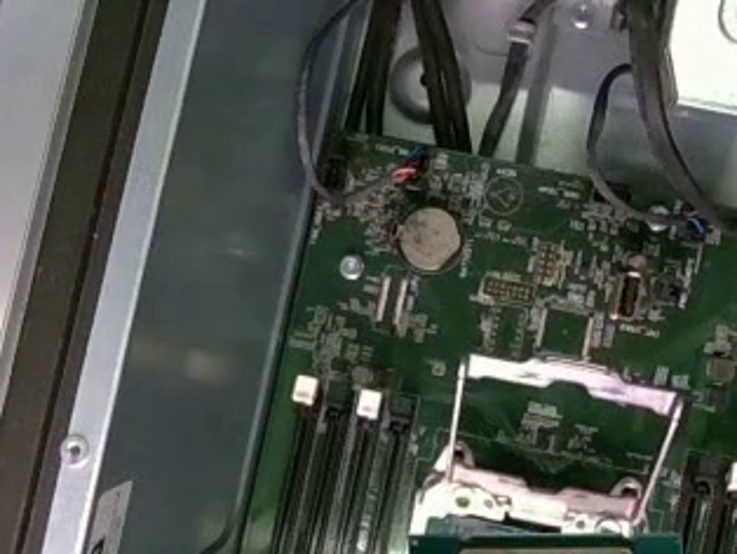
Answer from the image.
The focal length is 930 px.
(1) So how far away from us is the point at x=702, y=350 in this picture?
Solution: 289 millimeters.
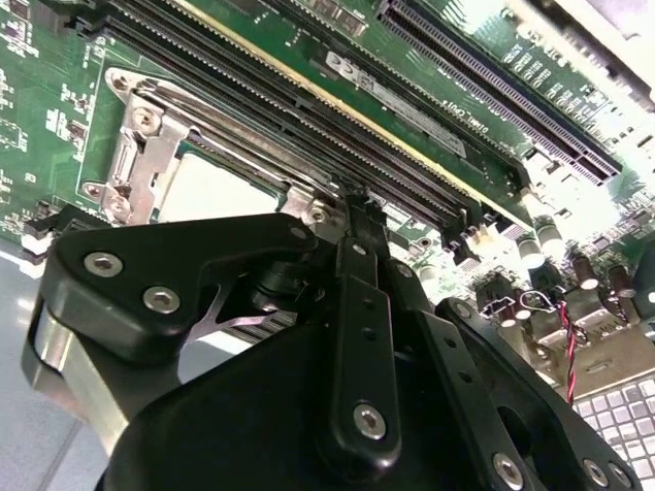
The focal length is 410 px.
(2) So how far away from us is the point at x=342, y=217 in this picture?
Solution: 149 millimeters.
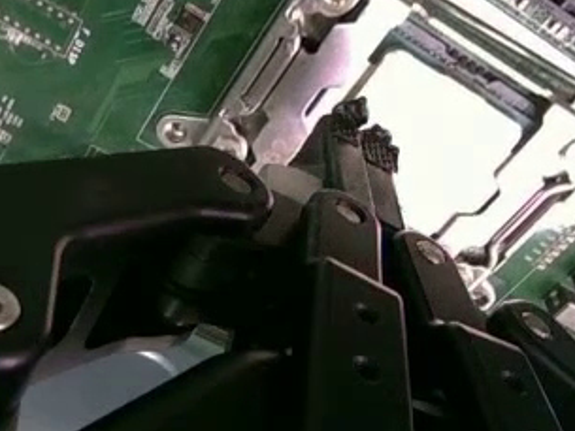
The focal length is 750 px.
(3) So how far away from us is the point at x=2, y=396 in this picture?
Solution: 70 millimeters.
